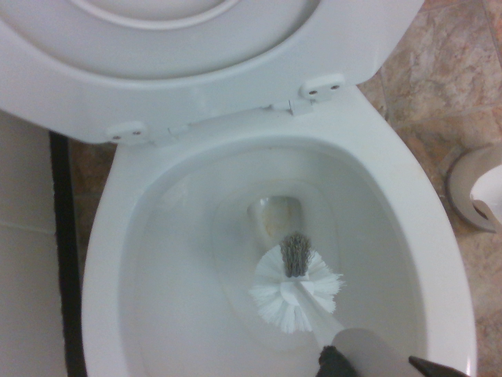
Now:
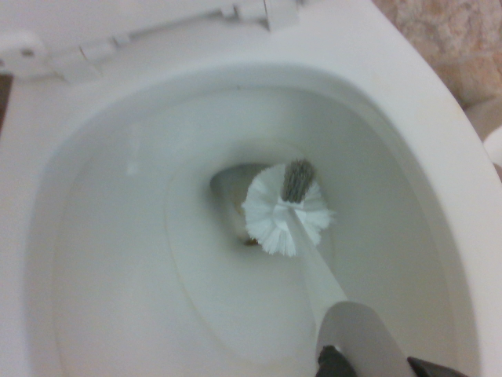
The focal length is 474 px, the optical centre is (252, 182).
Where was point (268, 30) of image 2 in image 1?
[292, 115]
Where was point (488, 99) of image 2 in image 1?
[486, 146]
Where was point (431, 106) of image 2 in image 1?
[401, 170]
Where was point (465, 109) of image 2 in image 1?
[466, 154]
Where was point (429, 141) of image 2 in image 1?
[399, 194]
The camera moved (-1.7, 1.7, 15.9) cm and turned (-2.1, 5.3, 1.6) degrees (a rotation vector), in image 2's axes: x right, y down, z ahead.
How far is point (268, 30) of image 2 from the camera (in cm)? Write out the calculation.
In image 1: (292, 115)
Lens distortion: small
Corrected for the turn = (292, 115) rotated by (2.1, -5.3, -1.6) degrees = (246, 97)
Shift in y = 97 − 30 = 67 px
Pixels from centre = 97 − 182 = -85 px
Depth = (focal length × move down − pixels from centre × move ahead) / shift = (474 × 1.7 − (-85) × 15.9) / 67 = (805.8 − (-1351.5)) / 67 = 2157.3 / 67 = 32.2 cm
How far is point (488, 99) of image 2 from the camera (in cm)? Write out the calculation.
In image 1: (486, 146)
Lens distortion: small
Corrected for the turn = (486, 146) rotated by (2.1, -5.3, -1.6) degrees = (433, 125)
Shift in x = 433 − 488 = -55 px
Pixels from centre = 433 − 252 = 181 px
Depth = (focal length × move right − pixels from centre × move ahead) / shift = (474 × (-1.7) − 181 × 15.9) / (-55) = (-805.8 − 2877.9) / (-55) = -3683.7 / (-55) = 67.0 cm
